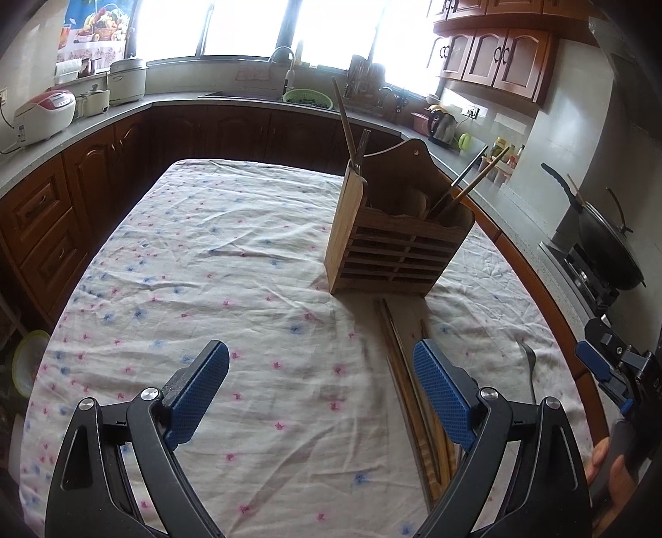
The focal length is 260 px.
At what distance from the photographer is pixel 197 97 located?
1.05 metres

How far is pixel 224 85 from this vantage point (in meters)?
1.34

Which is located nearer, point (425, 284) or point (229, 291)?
point (229, 291)

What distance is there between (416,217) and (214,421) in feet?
0.84

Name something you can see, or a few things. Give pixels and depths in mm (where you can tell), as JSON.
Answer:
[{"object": "wooden utensil holder", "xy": [393, 248], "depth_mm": 261}, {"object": "cloth-covered table", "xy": [207, 265], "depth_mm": 281}, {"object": "green bowl", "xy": [29, 364]}, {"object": "sink", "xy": [256, 96]}, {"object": "wok", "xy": [604, 244]}, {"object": "rice cooker", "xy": [41, 116]}]

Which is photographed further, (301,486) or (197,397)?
(301,486)

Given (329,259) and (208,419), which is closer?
(208,419)

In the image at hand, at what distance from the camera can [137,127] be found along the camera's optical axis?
0.90m

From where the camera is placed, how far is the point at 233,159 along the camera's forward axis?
1.25 m

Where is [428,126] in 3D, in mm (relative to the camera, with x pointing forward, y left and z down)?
(1229, -649, -855)

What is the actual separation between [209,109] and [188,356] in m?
1.31

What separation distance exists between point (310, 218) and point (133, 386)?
334 mm

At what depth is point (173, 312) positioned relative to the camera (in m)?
0.23

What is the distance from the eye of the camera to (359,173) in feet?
0.76

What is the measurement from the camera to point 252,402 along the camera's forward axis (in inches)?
7.26

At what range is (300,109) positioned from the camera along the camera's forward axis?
109.7cm

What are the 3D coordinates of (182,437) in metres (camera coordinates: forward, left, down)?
(0.061, 0.044, 0.054)

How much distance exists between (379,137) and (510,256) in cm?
97.4
